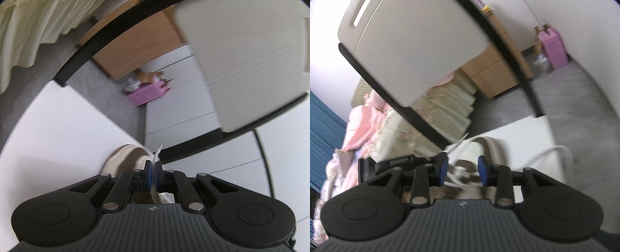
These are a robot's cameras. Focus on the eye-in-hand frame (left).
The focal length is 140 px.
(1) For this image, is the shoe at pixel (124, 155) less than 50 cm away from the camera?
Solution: Yes
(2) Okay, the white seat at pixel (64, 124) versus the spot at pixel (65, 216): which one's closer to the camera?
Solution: The spot at pixel (65, 216)
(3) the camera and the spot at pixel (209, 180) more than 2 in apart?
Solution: Yes
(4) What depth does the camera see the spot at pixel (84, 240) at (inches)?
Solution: 1.3 in
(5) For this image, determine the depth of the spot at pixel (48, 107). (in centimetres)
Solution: 14.9 cm
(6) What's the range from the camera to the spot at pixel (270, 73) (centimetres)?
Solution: 19.2 cm
